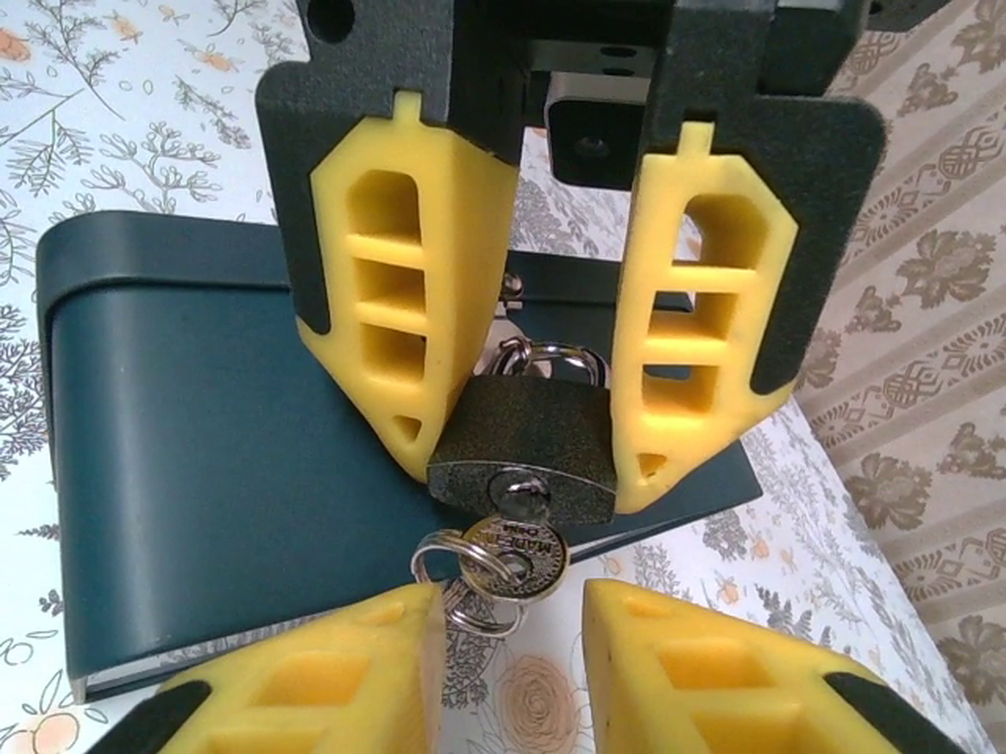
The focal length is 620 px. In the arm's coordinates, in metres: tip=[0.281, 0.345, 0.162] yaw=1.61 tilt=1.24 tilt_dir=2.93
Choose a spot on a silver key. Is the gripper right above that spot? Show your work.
Silver key: pixel (524, 553)
Spot straight below the gripper: (515, 610)
Offset right in the image ≈ -0.001 m
Offset up in the image ≈ 0.008 m
Image right, in the arm's axes = (cos(yaw), sin(yaw)) = (cos(1.61), sin(1.61)) = (-0.039, 0.999)
Image up, in the arm's axes = (-sin(yaw), cos(yaw)) = (-0.999, -0.039)
Move = offset right × image right + offset up × image up = -0.001 × (-0.039, 0.999) + 0.008 × (-0.999, -0.039) = (-0.008, -0.001) m
Goal = tip + move = (0.281, 0.345) + (-0.008, -0.001) = (0.273, 0.344) m
Length of the move = √((-0.008)² + (-0.001)²) = 0.008 m
Lined up (within 0.02 m)? 0.008 < 0.02, so yes
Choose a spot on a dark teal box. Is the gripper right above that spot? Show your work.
Dark teal box: pixel (206, 456)
Spot straight below the gripper: (515, 610)
Offset right in the image ≈ -0.046 m
Offset up in the image ≈ 0.022 m
Image right, in the arm's axes = (cos(yaw), sin(yaw)) = (cos(1.61), sin(1.61)) = (-0.039, 0.999)
Image up, in the arm's axes = (-sin(yaw), cos(yaw)) = (-0.999, -0.039)
Move = offset right × image right + offset up × image up = -0.046 × (-0.039, 0.999) + 0.022 × (-0.999, -0.039) = (-0.020, -0.047) m
Goal = tip + move = (0.281, 0.345) + (-0.020, -0.047) = (0.261, 0.298) m
Length of the move = √((-0.020)² + (-0.047)²) = 0.051 m
Lined up (within 0.02 m)? 0.051 ≥ 0.02, so no
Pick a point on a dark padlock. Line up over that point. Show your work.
Dark padlock: pixel (519, 448)
Spot straight below the gripper: (515, 610)
Offset right in the image ≈ -0.004 m
Offset up in the image ≈ 0.023 m
Image right, in the arm's axes = (cos(yaw), sin(yaw)) = (cos(1.61), sin(1.61)) = (-0.039, 0.999)
Image up, in the arm's axes = (-sin(yaw), cos(yaw)) = (-0.999, -0.039)
Move = offset right × image right + offset up × image up = -0.004 × (-0.039, 0.999) + 0.023 × (-0.999, -0.039) = (-0.023, -0.005) m
Goal = tip + move = (0.281, 0.345) + (-0.023, -0.005) = (0.258, 0.340) m
Length of the move = √((-0.023)² + (-0.005)²) = 0.024 m
Lined up before the move (within 0.02 m)? 0.024 ≥ 0.02, so no
